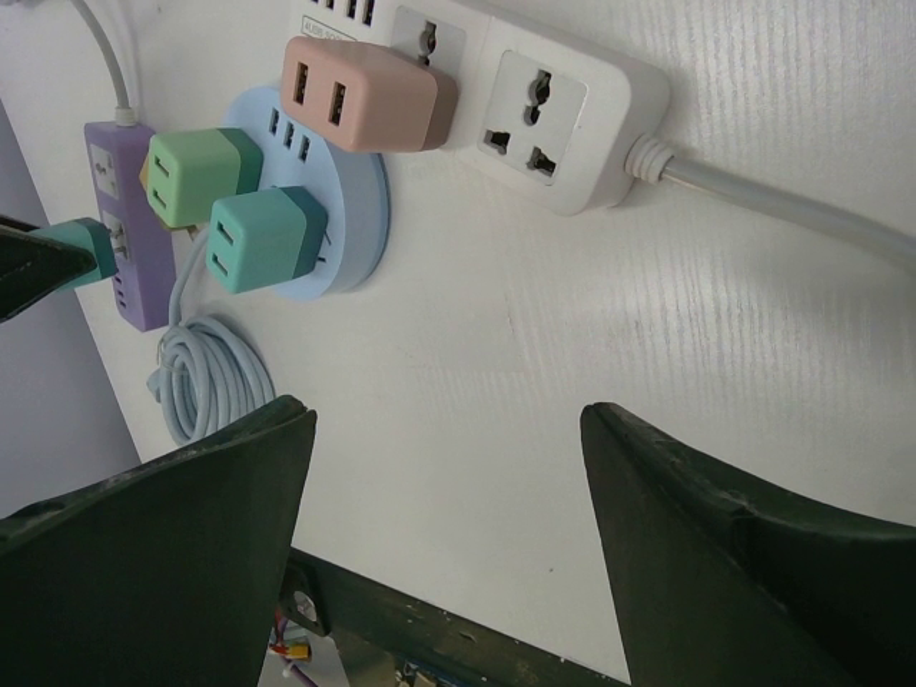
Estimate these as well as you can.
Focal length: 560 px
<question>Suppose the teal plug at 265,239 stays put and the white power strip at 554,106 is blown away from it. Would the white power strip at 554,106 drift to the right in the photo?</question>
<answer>Yes.</answer>
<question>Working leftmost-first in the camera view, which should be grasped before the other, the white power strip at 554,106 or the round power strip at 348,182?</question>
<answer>The round power strip.</answer>
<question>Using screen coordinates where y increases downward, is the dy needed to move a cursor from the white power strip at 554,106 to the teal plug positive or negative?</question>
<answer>Positive.</answer>
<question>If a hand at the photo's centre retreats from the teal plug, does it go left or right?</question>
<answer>Right.</answer>
